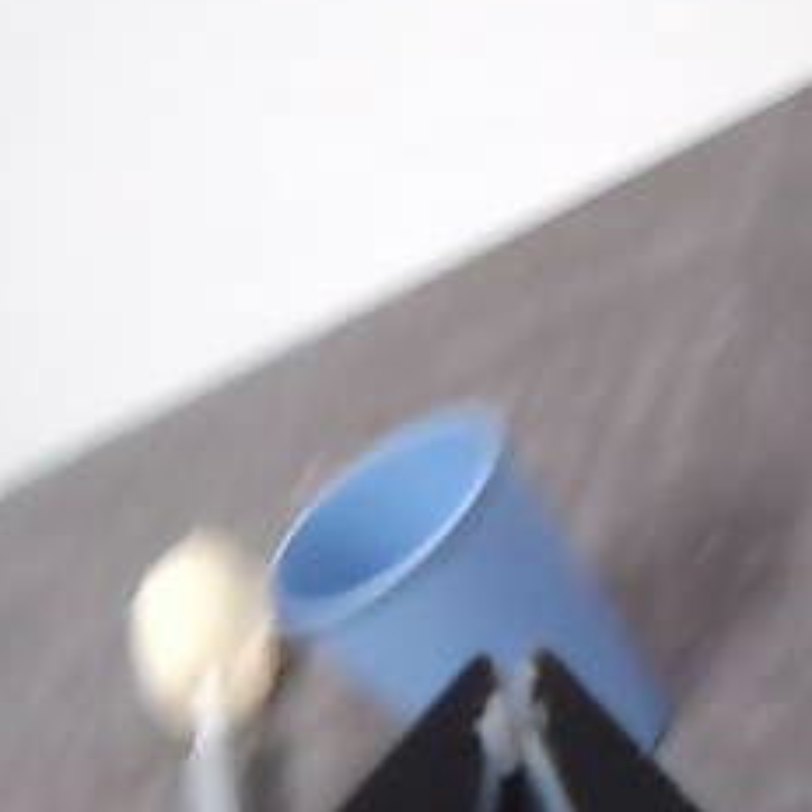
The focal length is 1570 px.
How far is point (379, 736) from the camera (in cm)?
57.1
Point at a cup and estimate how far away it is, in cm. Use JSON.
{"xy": [428, 561], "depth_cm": 41.5}
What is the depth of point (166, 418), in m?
1.02
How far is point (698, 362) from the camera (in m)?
0.64
